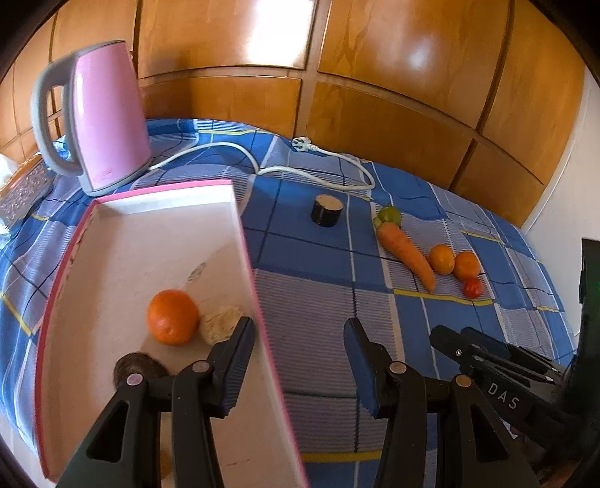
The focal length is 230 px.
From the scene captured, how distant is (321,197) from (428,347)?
0.201 m

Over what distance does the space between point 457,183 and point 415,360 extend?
18.87 inches

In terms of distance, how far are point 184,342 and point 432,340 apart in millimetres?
183

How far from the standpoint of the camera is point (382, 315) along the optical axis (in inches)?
7.79

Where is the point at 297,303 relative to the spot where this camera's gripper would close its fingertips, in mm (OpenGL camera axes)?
(-1, -1, -61)

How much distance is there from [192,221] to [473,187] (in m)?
0.611

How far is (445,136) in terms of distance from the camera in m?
0.366

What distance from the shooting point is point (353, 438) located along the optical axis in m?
0.120

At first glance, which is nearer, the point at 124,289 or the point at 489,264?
the point at 124,289

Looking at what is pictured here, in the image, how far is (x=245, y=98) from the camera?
1.157 ft

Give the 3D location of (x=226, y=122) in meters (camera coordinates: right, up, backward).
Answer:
(-0.141, 0.272, -0.379)

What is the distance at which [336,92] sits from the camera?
1.115 ft

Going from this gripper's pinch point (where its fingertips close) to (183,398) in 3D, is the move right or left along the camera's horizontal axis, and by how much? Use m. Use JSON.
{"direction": "left", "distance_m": 0.037}

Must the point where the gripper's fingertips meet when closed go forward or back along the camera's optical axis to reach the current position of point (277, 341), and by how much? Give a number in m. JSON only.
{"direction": "forward", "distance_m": 0.035}

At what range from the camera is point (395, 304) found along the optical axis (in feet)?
0.686

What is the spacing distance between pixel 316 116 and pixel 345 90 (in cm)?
7.9

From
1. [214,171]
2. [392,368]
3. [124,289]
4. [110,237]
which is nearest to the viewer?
[392,368]

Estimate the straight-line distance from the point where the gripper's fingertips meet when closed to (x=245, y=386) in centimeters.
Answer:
6.1

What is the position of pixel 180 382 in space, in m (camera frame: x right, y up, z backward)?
(-0.042, -0.043, -0.066)

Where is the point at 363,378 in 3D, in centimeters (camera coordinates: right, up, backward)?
(2.5, -4.5, -7.7)

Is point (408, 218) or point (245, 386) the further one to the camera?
point (408, 218)

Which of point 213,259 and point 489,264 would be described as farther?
point 489,264

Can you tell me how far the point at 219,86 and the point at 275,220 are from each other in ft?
1.059

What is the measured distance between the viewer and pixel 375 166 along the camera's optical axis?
40.8cm

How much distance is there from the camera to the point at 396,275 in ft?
0.774

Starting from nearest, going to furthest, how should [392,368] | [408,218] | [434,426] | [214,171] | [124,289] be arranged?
[392,368], [434,426], [124,289], [214,171], [408,218]

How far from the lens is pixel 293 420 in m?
0.126
